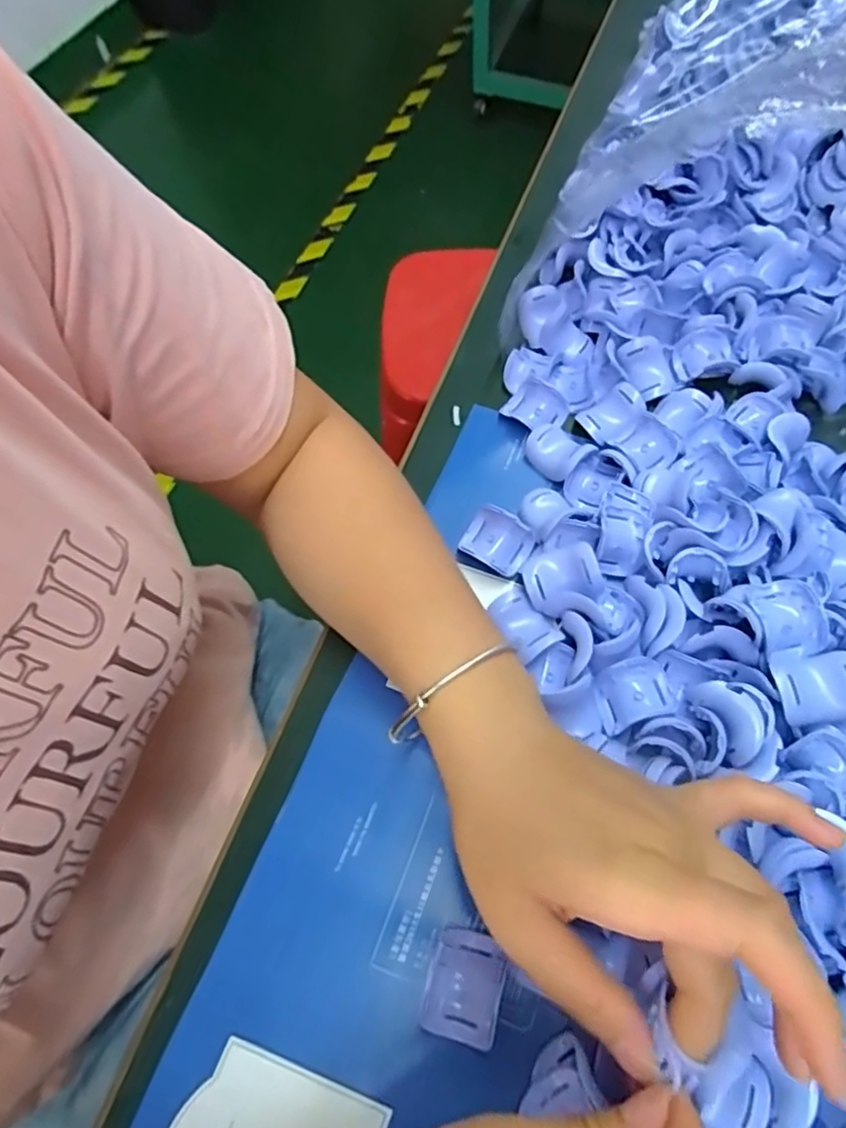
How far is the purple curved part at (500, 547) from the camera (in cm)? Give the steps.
Edge pixels: (470, 523), (526, 559)
True span ~ 3.7 cm
Span in pixels = sqrt((526 - 470)**2 + (559 - 523)**2) = 67 px
Focal length ~ 640 px
Distance from the camera = focal length * true span / span in pixels = 640 * 3.7 / 67 = 35.3 cm
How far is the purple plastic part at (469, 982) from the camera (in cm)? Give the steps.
Edge pixels: (476, 930), (453, 1042)
True span ~ 4.7 cm
Span in pixels = sqrt((476 - 453)**2 + (1042 - 930)**2) = 114 px
Distance from the camera = focal length * true span / span in pixels = 640 * 4.7 / 114 = 26.4 cm
